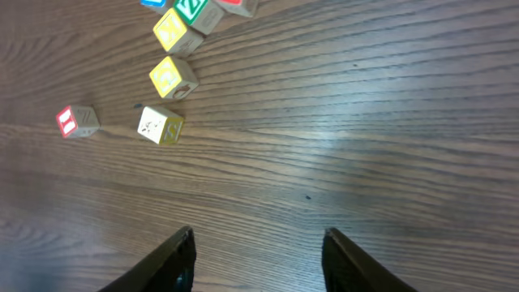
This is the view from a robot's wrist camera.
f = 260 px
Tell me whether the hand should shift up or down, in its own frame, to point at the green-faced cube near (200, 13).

up

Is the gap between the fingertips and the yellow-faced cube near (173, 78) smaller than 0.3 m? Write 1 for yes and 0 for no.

1

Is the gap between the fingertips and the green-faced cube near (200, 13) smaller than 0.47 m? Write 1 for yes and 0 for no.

1

